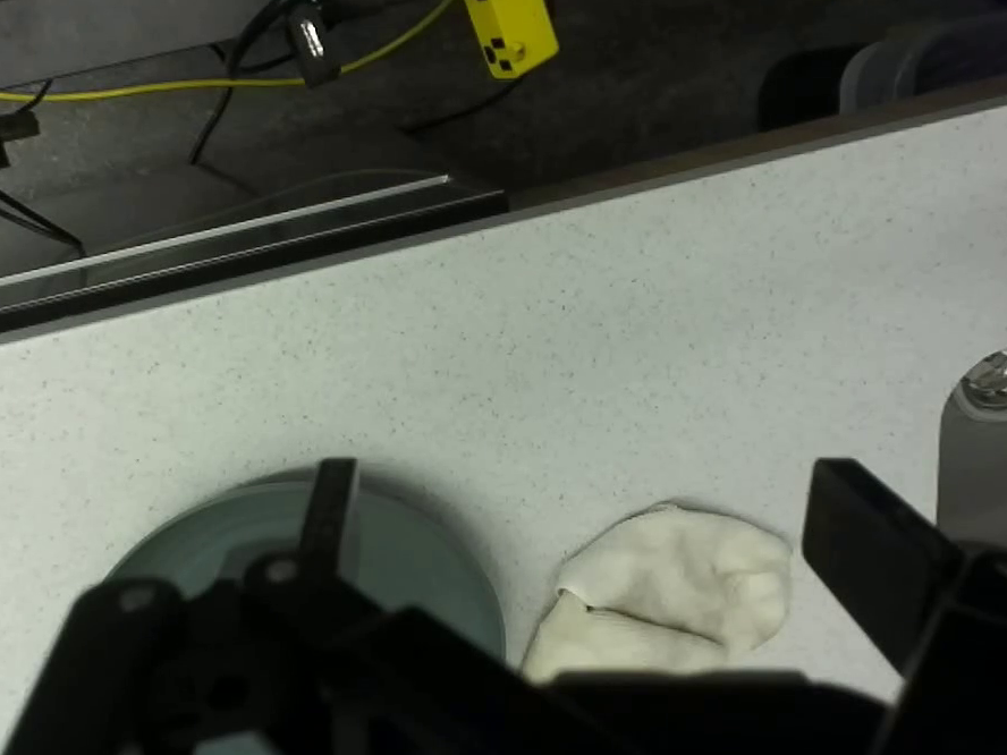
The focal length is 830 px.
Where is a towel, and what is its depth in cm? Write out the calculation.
Pixel: (673, 588)
Edge pixels: (555, 596), (788, 581)
Span in the image = sqrt((788 - 555)^2 + (596 - 581)^2) = 233 px
Actual span: about 15.9 cm
Distance = focal length * actual span / span in the image = 830 * 15.9 / 233 = 56.6 cm
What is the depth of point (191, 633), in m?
0.110
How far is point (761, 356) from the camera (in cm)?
49.3
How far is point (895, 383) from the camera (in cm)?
51.3
